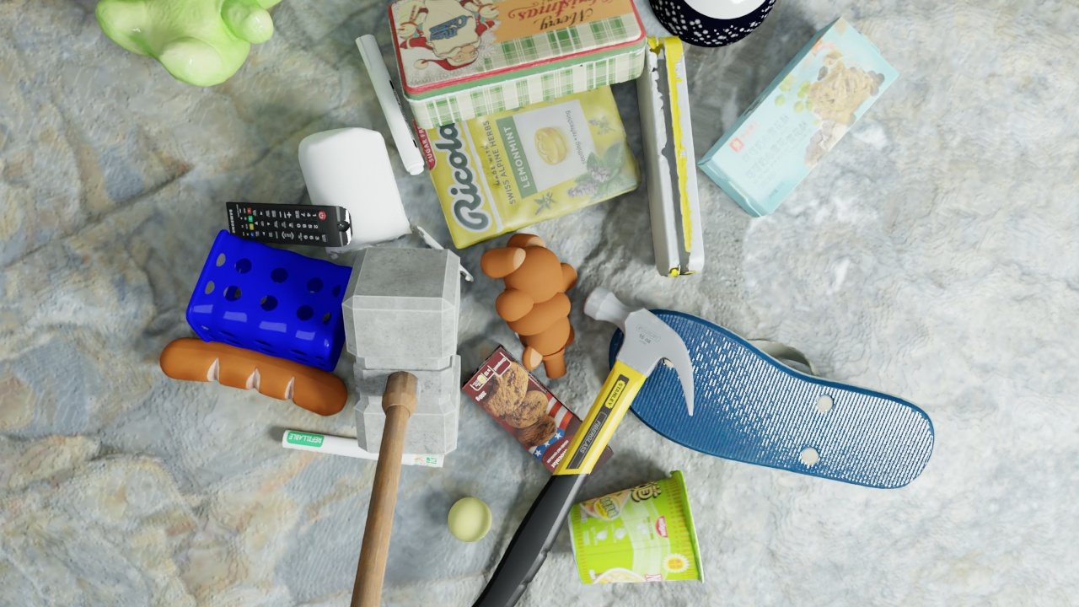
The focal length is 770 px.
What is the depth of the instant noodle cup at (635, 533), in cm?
69.4
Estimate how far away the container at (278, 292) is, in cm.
65.8
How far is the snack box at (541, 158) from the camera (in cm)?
68.7
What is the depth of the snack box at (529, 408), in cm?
70.9
